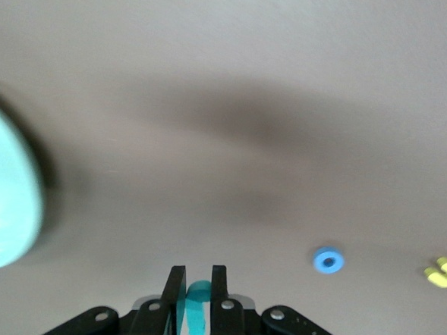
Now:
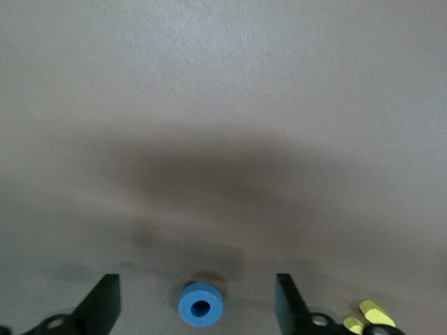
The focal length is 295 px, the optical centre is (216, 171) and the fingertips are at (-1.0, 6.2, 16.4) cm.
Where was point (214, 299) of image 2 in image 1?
[339, 257]
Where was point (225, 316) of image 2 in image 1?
[344, 266]
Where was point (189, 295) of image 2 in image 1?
[322, 255]
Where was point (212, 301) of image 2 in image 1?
[338, 258]
